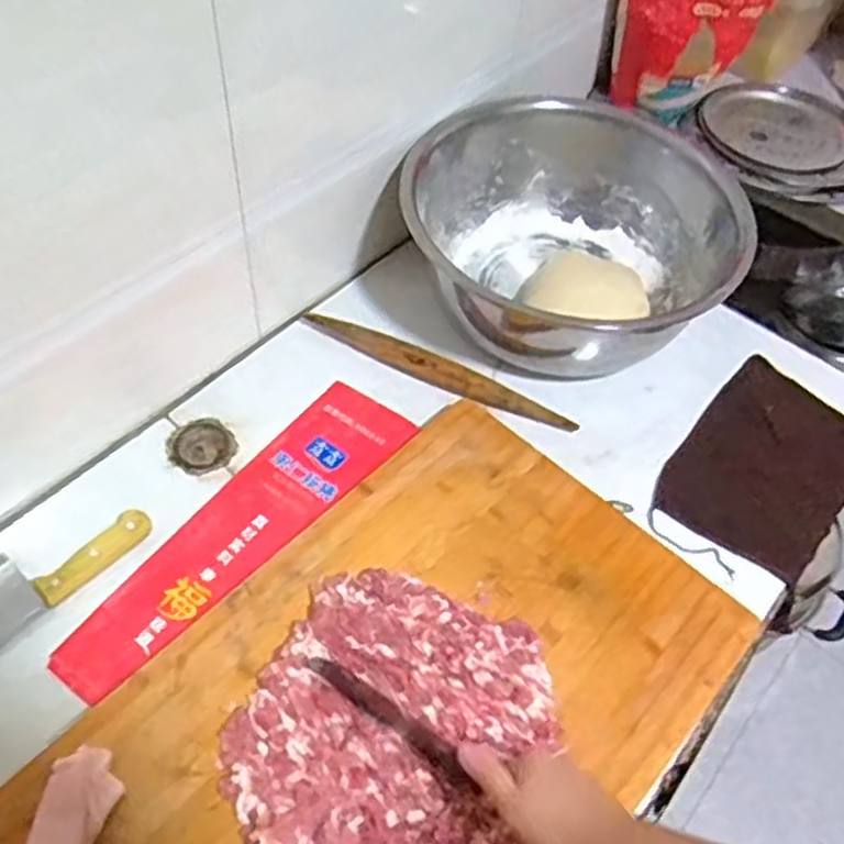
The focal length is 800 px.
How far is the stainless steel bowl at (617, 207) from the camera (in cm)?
94.4
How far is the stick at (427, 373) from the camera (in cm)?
90.2
